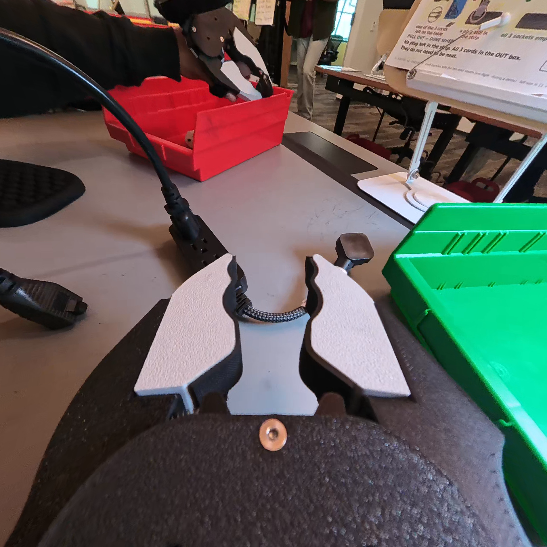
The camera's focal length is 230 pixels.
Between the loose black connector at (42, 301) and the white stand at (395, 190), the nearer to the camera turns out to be the loose black connector.
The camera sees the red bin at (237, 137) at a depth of 40.2cm.
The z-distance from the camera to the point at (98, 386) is 6.3cm.
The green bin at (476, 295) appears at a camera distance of 26.2cm.
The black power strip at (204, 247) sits 23.7cm from the camera.
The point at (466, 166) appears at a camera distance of 156.3cm.
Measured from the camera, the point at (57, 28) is 28.9cm away.
